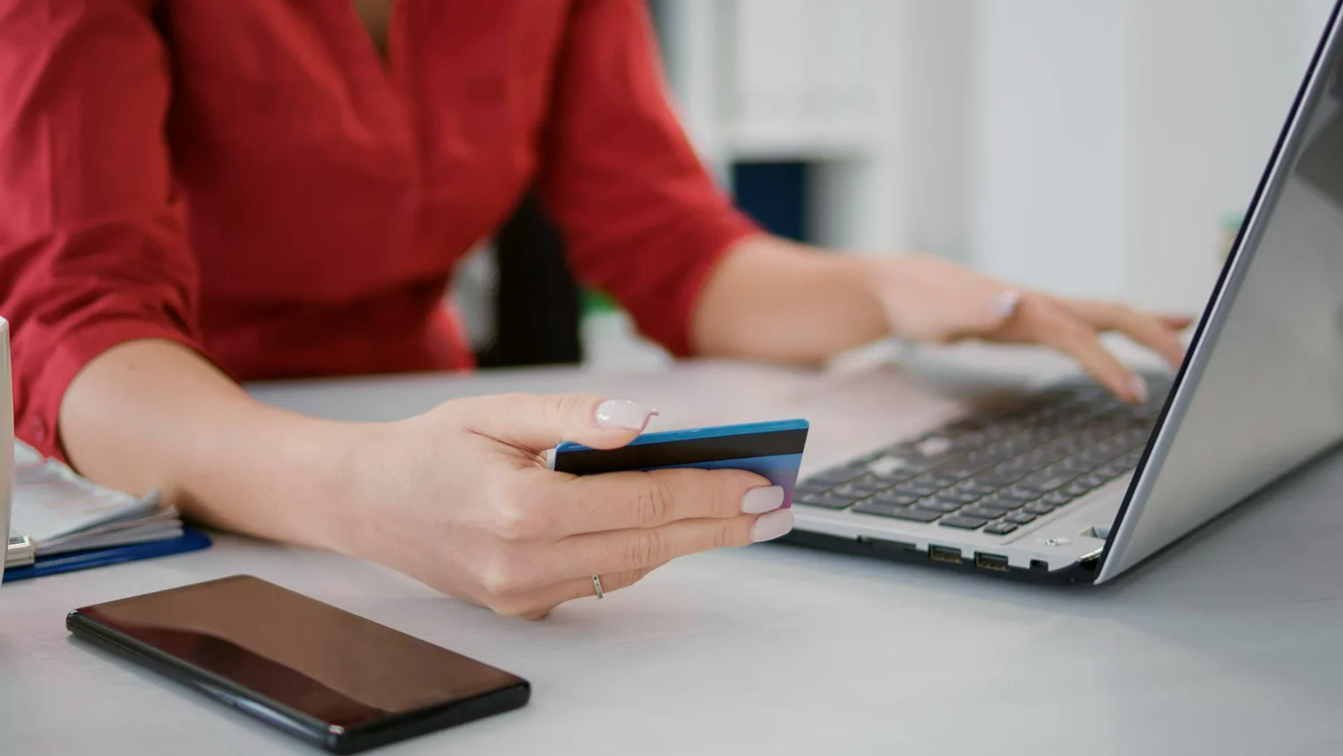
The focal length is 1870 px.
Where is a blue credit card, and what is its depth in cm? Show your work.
Pixel: (703, 452)
Edge pixels: (555, 458), (805, 444)
Size in pixels = sqrt((805 - 555)**2 + (458 - 444)**2) = 250 px
Real size ~ 7.9 cm
Depth = focal length * real size / size in pixels = 1870 * 7.9 / 250 = 59.1 cm
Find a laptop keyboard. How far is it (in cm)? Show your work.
Pixel: (996, 460)
Edge pixels: (795, 501), (1155, 423)
Size in pixels = sqrt((1155 - 795)**2 + (501 - 423)**2) = 368 px
Real size ~ 14.9 cm
Depth = focal length * real size / size in pixels = 1870 * 14.9 / 368 = 75.7 cm
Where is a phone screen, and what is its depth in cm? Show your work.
Pixel: (297, 648)
Edge pixels: (75, 613), (523, 685)
Size in pixels = sqrt((523 - 75)**2 + (685 - 613)**2) = 454 px
Real size ~ 13.6 cm
Depth = focal length * real size / size in pixels = 1870 * 13.6 / 454 = 56.0 cm
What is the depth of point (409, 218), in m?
1.062
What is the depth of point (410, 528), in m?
0.619
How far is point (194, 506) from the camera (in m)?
0.725
